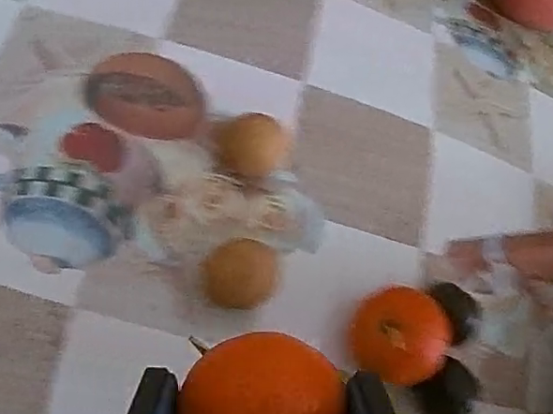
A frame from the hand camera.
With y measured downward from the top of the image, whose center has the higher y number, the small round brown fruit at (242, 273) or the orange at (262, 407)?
The orange.
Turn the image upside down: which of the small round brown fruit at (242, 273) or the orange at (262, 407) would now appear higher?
The orange.
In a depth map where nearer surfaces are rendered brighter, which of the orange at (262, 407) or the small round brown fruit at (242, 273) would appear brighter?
The orange.
